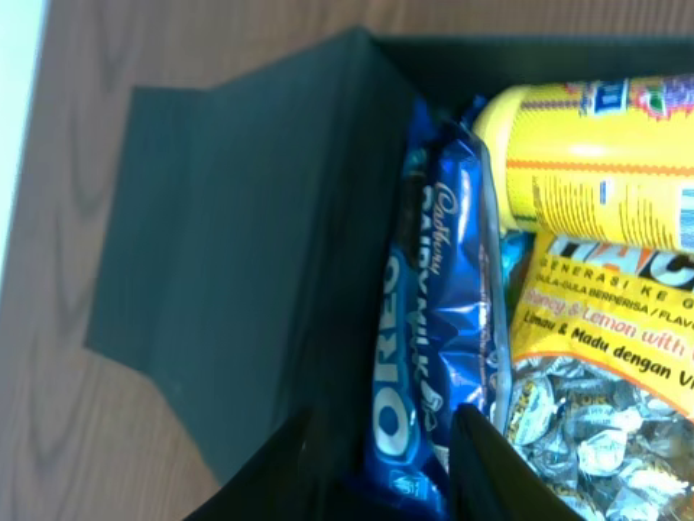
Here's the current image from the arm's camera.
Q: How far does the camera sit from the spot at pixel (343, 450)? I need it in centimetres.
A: 21.6
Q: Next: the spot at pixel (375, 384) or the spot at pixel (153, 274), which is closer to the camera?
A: spot at pixel (375, 384)
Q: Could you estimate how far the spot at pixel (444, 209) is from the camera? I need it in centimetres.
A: 17.1
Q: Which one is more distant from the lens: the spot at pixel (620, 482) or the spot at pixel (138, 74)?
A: spot at pixel (138, 74)
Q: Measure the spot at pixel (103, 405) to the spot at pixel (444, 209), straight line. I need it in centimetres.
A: 30.9
